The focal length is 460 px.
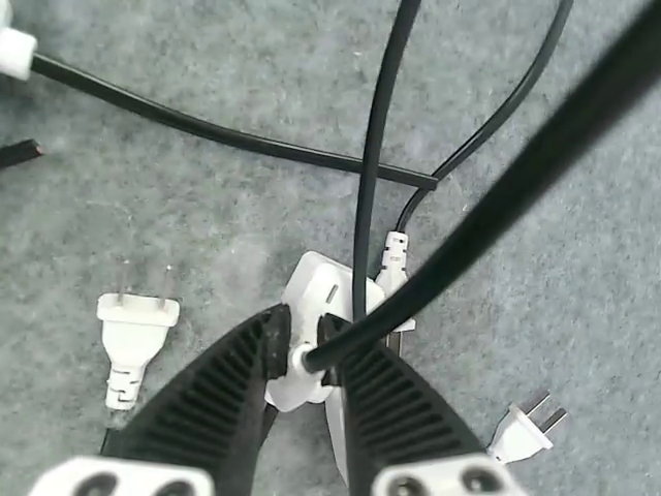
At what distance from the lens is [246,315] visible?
171mm

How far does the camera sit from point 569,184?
21.7 centimetres

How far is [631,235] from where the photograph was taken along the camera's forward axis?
0.784ft

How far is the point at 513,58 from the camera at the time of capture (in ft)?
0.64

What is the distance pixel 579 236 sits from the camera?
0.740 feet

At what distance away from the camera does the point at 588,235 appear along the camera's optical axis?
227 mm

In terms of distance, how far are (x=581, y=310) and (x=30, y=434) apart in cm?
23.9

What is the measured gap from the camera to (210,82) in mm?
153

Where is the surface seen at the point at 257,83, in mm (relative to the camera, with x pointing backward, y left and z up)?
(-158, 28, 56)

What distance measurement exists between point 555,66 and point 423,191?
8.3cm

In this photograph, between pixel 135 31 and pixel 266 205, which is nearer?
pixel 135 31

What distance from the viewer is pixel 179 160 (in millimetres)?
153

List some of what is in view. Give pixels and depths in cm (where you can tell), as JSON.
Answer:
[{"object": "black cord", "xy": [364, 196]}, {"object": "loose two-prong plug", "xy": [134, 316], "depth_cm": 14.9}]

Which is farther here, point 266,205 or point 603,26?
point 603,26

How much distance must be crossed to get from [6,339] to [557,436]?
24.9 cm

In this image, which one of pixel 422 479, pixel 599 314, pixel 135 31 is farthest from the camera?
pixel 599 314

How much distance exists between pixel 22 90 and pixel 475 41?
0.16 metres

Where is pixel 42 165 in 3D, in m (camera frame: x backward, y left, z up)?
(-0.140, 0.089, 0.025)
